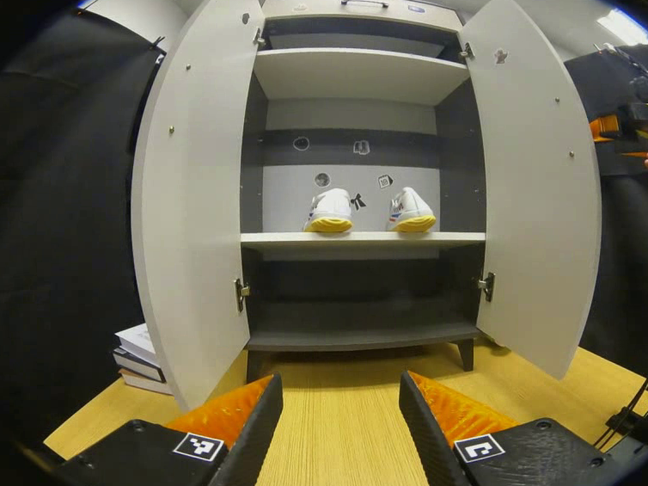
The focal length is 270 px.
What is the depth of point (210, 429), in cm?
8.2
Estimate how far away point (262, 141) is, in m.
0.637
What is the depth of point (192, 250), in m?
0.282
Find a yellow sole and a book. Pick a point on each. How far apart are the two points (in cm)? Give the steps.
Yellow sole: pixel (324, 224), depth ~ 42.1 cm
Book: pixel (130, 361), depth ~ 40.4 cm
Difference in the image plane ~ 52.9 cm
Depth difference = 42.1 - 40.4 = 1.7 cm
Total distance = sqrt(difference in the image plane**2 + depth difference**2) = sqrt(52.9**2 + 1.7**2) = 52.9 cm
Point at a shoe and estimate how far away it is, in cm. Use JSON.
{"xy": [412, 218], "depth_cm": 43.3}
